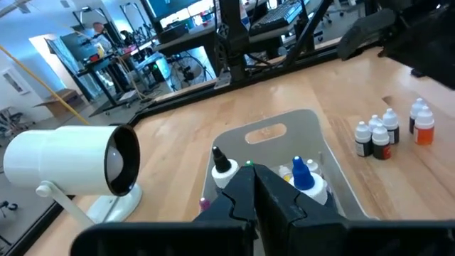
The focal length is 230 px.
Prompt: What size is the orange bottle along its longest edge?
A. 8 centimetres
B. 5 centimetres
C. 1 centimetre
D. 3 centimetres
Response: B.

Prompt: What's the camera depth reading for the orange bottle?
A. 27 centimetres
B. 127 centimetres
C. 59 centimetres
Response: A.

